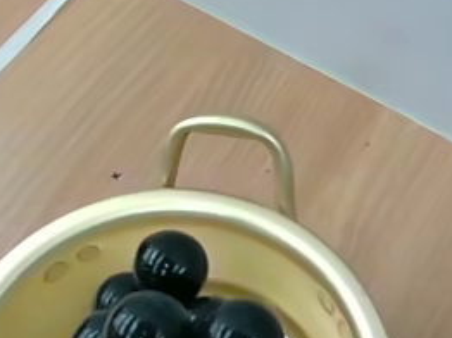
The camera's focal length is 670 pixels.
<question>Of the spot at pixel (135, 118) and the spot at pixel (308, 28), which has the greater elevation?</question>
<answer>The spot at pixel (308, 28) is higher.</answer>
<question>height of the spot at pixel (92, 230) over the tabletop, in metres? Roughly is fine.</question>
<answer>Its height is 0.06 m.</answer>
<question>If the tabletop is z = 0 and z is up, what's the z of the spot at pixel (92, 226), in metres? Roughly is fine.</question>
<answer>It's 0.07 m up.</answer>
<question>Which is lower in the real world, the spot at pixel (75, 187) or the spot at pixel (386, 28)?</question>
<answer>The spot at pixel (75, 187) is lower.</answer>
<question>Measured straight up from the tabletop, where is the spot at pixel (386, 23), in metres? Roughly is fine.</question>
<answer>Its height is 0.05 m.</answer>
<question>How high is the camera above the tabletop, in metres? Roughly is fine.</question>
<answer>The camera is at 0.30 m.</answer>
